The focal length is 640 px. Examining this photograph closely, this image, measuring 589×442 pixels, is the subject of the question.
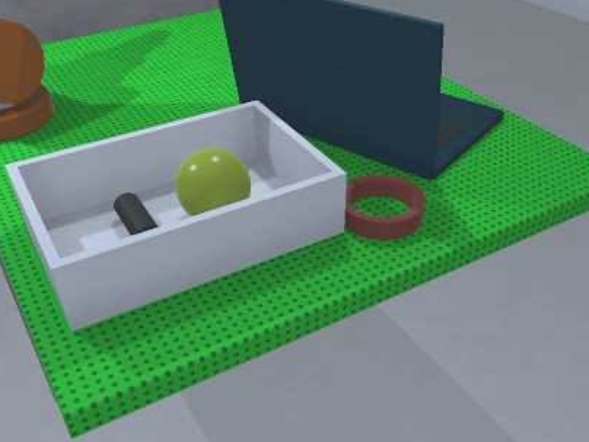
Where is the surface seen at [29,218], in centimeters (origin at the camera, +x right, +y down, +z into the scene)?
(-24.9, -0.3, 60.4)

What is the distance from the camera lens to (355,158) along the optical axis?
0.834m

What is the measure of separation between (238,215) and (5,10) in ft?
2.463

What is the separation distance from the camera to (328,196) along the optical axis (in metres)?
0.665

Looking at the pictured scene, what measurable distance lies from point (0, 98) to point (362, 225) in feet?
1.687

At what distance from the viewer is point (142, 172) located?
76.0 cm

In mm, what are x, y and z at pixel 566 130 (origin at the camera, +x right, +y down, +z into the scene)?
(1148, -380, 2734)

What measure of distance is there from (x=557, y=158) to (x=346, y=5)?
1.119 feet

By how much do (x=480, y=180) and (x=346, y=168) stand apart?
16.5cm

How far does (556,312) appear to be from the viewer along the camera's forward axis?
6.034ft

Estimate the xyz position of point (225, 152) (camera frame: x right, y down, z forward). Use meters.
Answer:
(-0.074, -0.072, 0.688)

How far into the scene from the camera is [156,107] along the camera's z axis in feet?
3.159

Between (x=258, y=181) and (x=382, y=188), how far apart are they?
151 millimetres

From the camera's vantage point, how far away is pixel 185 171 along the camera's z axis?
67.5 cm

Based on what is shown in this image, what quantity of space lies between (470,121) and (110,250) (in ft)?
1.771

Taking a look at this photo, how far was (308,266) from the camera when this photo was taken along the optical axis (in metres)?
0.658

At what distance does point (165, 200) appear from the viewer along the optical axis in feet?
2.478

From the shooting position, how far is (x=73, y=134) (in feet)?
2.941
